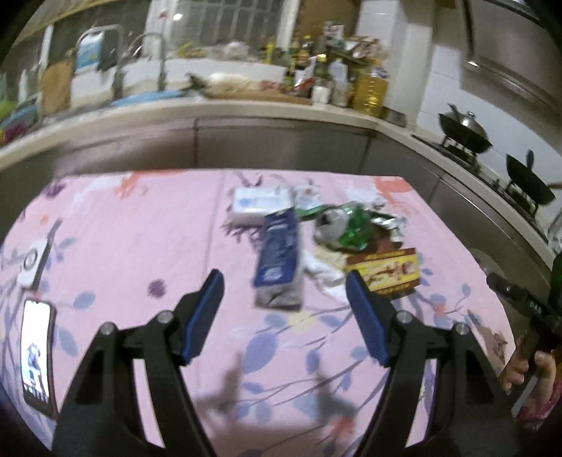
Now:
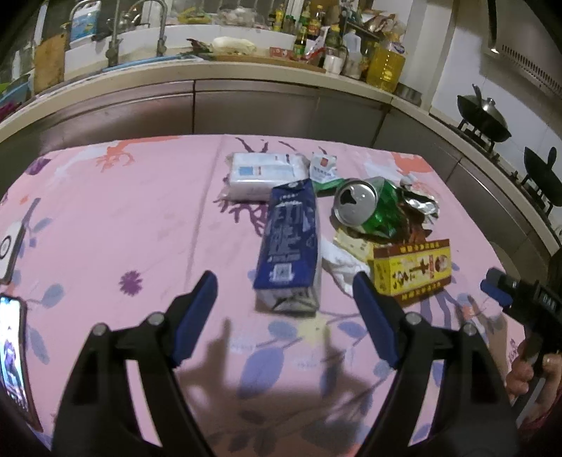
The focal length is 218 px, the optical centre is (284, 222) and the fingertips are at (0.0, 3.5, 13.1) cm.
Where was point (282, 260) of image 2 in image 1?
[273, 265]
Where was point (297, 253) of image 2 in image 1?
[283, 261]
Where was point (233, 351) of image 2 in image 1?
[237, 336]
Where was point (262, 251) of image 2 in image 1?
[259, 262]
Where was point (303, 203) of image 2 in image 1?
[288, 226]
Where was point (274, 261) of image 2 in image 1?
[267, 267]
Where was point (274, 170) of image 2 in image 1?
[267, 201]
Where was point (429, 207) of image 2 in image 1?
[392, 223]
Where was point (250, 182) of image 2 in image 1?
[248, 212]
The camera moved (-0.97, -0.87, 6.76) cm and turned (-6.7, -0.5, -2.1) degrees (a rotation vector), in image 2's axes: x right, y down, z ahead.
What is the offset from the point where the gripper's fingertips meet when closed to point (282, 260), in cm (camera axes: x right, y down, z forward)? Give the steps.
Match in image 1: (273, 265)
Lens distortion: small
Without the rotation = (273, 265) rotated by (6.7, 0.5, 2.1) degrees = (274, 239)
Shift in y = 239 − 260 = -21 px
Pixels from centre = 239 − 222 = 17 px
Depth = (focal length × move down − pixels from centre × move ahead) / shift = (218 × (-0.87) − 17 × 6.76) / (-21) = (-189.66 − 114.92) / (-21) = -304.58 / (-21) = 14.5 cm
Right of the camera = (x − centre x) × depth / focal length = (282 − 284) × 14.5 / 218 = -0.1 cm
Down from the camera = (y − centre y) × depth / focal length = (260 − 222) × 14.5 / 218 = 2.5 cm
Offset = (right, down, depth) − fingertips = (-0.1, 2.5, 14.5) − (0.0, 3.5, 13.1) = (-0.1, -1.0, 1.4) cm
Is that point where the fingertips would close? no
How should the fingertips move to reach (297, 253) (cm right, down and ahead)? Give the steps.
Match in image 1: (283, 261)
Lens distortion: small
Without the rotation = (283, 261) rotated by (6.7, 0.5, 2.1) degrees = (284, 235)
Shift in y = 235 − 253 = -18 px
Pixels from centre = 235 − 222 = 13 px
Depth = (focal length × move down − pixels from centre × move ahead) / shift = (218 × (-0.87) − 13 × 6.76) / (-18) = (-189.66 − 87.88) / (-18) = -277.54 / (-18) = 15.4 cm
Right of the camera = (x − centre x) × depth / focal length = (297 − 284) × 15.4 / 218 = 0.9 cm
Down from the camera = (y − centre y) × depth / focal length = (253 − 222) × 15.4 / 218 = 2.2 cm
Offset = (right, down, depth) − fingertips = (0.9, 2.2, 15.4) − (0.0, 3.5, 13.1) = (0.9, -1.3, 2.3) cm
Is that point where the fingertips would close? no
